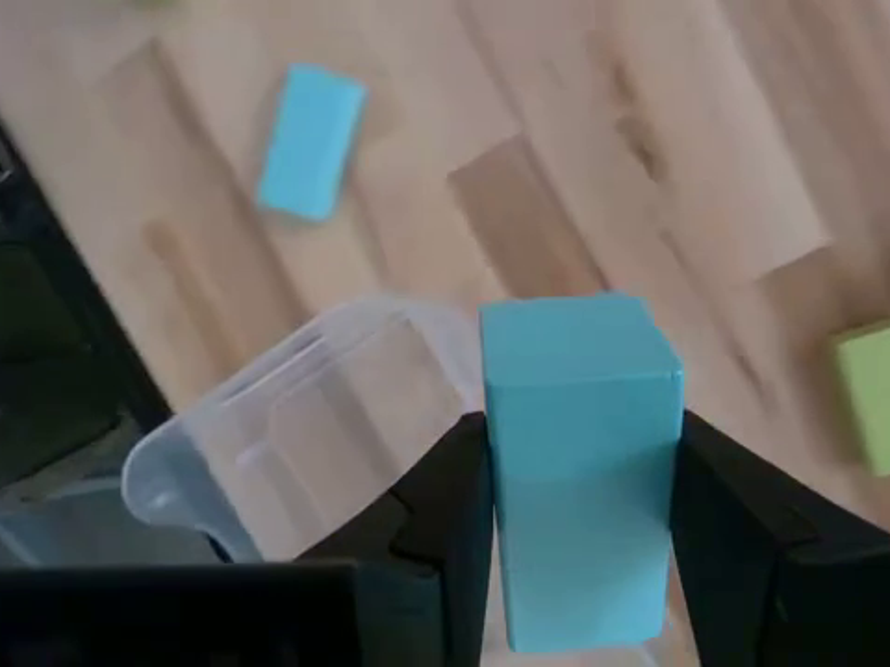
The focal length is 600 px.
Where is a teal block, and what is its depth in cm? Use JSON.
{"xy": [583, 364], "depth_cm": 9.0}
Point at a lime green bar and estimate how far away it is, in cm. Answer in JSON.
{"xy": [879, 351], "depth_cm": 24.2}
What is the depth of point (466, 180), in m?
0.27
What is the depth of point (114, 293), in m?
0.30
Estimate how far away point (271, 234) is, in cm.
28.4
